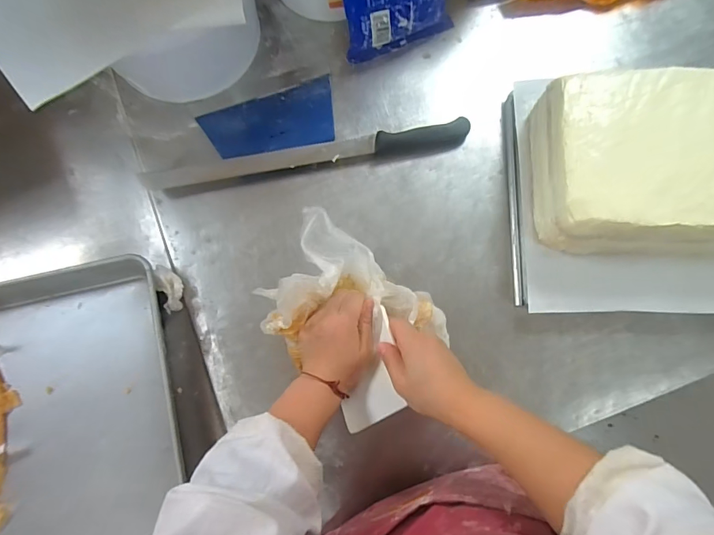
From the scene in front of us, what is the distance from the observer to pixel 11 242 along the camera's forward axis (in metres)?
0.509

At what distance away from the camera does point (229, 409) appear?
0.481 metres

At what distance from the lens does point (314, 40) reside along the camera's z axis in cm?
54.3

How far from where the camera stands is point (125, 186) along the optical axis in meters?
0.522

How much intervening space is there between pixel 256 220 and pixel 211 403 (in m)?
0.229

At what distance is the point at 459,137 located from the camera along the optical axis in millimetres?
520

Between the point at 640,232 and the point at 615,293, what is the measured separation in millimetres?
103

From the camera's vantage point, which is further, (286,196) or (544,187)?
(286,196)

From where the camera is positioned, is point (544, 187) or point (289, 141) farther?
point (289, 141)

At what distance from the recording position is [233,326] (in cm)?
49.7

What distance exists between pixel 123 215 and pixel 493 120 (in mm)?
488

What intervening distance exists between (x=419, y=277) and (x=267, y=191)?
8.49 inches

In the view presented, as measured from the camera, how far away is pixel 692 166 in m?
0.408

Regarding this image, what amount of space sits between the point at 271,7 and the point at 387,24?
6.47 inches

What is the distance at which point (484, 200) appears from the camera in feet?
1.699

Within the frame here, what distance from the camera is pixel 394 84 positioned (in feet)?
1.775

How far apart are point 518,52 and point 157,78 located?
46.5cm

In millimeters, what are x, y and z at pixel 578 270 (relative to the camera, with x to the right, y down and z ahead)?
(259, 4, 483)

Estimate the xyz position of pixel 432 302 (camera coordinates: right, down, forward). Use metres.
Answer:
(0.088, 0.041, 0.481)

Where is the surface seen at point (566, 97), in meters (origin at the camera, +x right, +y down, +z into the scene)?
(0.217, -0.176, 0.427)
